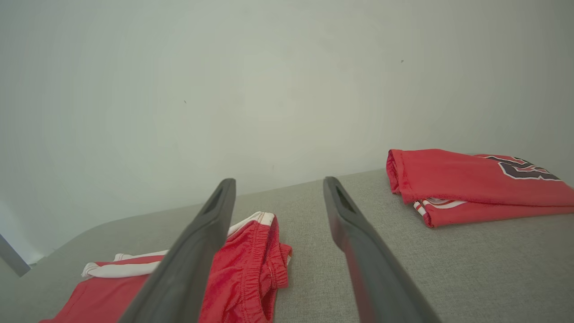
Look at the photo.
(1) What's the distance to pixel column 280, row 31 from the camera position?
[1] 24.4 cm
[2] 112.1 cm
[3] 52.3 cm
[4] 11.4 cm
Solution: 3
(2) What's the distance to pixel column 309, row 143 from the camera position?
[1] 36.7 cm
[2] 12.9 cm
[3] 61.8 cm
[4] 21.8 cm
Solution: 3
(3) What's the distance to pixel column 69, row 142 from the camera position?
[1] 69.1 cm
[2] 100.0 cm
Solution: 1
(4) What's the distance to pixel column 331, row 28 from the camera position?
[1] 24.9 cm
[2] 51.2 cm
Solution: 2
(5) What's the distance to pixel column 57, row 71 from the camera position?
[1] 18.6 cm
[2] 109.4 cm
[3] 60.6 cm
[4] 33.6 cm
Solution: 3
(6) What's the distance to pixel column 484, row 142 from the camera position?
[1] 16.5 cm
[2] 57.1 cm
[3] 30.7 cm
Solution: 2
